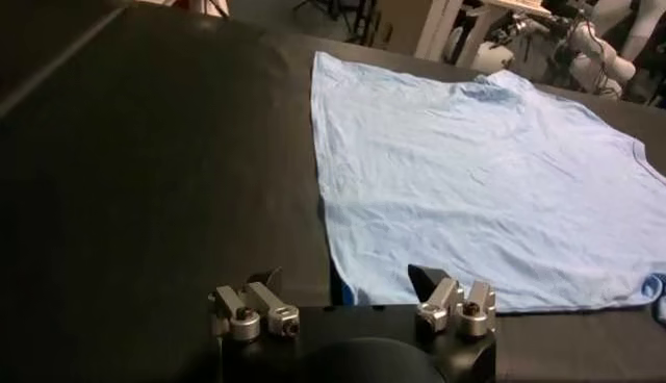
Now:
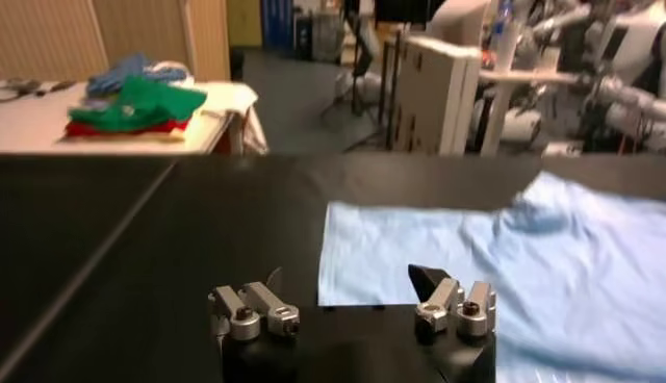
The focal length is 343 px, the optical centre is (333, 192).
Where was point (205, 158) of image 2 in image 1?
[162, 8]
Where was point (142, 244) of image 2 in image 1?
[92, 78]
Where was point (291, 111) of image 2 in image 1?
[262, 1]
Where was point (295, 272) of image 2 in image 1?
[253, 126]
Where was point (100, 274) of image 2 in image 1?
[46, 97]
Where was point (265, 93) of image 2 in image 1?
out of view
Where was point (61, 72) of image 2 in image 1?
out of view
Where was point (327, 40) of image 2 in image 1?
out of view
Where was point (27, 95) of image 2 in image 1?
out of view
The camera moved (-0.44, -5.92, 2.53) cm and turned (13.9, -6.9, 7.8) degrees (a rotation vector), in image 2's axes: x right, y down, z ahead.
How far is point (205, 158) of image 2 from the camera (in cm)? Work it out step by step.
In image 1: (162, 8)
Lens distortion: small
Corrected for the turn = (162, 8) rotated by (-13.9, 6.9, -7.8) degrees = (208, 129)
Shift in y = 129 - 158 = -29 px
Pixels from centre = 129 - 192 = -63 px
Depth = (focal length * move down - pixels from centre * move ahead) / shift = (343 * (-5.92) - (-63) * 2.53) / (-29) = (-2030.56 - (-159.39)) / (-29) = -1871.17 / (-29) = 64.5 cm
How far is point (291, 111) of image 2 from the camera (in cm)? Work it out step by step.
In image 1: (262, 1)
Lens distortion: small
Corrected for the turn = (262, 1) rotated by (-13.9, 6.9, -7.8) degrees = (292, 108)
Shift in y = 108 - 111 = -3 px, too small to triangulate
Estimated depth ~ 370.7 cm
